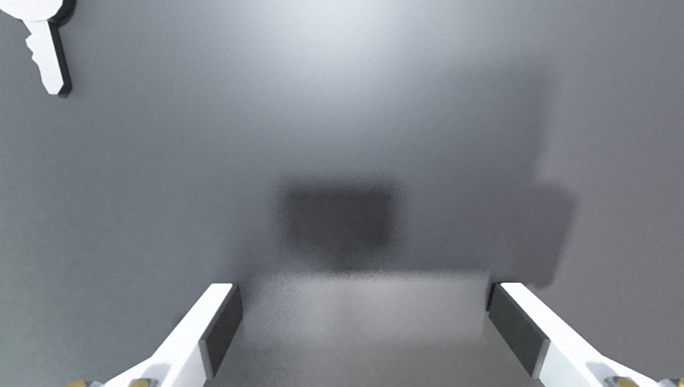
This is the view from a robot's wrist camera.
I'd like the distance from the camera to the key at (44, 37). approx. 71 millimetres
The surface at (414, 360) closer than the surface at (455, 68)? no
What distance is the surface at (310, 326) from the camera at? approx. 108 millimetres
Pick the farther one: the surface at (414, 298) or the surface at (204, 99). the surface at (414, 298)
